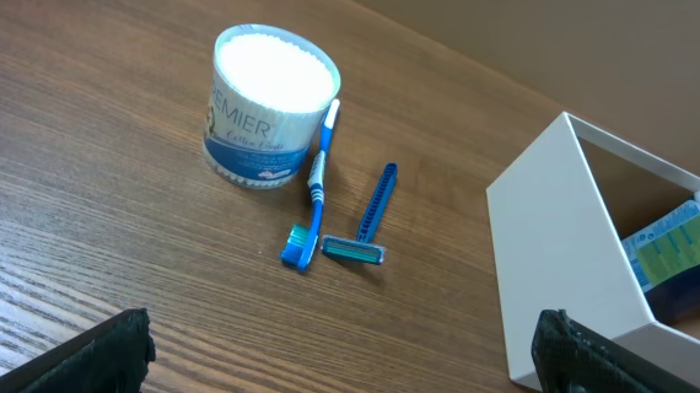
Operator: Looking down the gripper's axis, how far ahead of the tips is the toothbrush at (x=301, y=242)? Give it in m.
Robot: approx. 0.146 m
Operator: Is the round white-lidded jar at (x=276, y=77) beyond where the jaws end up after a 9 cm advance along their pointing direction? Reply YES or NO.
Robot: YES
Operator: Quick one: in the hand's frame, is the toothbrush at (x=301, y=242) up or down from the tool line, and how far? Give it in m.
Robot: down 0.073 m
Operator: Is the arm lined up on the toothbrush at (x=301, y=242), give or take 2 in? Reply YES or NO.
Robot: NO
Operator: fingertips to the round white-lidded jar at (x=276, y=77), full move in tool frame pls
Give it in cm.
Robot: left 4.2 cm / up 2.5 cm / forward 18.1 cm
